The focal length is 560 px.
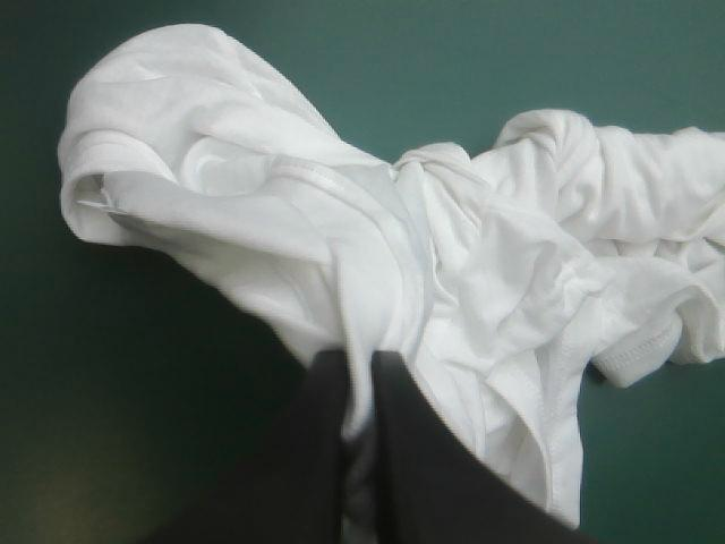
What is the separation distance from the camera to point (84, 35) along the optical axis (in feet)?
0.92

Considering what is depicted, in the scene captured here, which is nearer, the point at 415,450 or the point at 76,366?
the point at 415,450

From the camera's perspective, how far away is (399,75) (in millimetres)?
298

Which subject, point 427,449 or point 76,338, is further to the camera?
point 76,338

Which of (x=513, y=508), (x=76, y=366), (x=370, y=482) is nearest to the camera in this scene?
(x=513, y=508)

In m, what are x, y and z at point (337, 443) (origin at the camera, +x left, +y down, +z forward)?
(0.003, 0.030, 0.083)

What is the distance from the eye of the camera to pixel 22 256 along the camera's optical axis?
263mm

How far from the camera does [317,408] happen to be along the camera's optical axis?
91mm

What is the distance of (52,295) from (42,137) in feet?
0.25

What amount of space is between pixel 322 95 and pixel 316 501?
0.814 ft

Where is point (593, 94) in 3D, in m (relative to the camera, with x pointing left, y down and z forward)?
(-0.129, -0.082, 0.309)

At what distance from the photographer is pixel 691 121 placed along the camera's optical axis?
1.029 feet

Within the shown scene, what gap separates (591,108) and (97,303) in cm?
27.3

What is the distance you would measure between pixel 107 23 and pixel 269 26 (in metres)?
0.08

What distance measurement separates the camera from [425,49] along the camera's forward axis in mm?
302

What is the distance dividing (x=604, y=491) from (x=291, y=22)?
0.28 metres

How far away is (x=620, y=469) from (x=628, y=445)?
12mm

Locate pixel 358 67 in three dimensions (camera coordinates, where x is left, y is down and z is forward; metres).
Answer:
(0.000, -0.093, 0.296)

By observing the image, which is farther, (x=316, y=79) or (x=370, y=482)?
(x=316, y=79)

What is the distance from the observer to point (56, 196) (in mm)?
269

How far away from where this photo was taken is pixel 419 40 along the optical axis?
30.2 cm

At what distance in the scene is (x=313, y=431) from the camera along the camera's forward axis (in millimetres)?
84

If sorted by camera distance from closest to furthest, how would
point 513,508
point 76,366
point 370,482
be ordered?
point 513,508, point 370,482, point 76,366
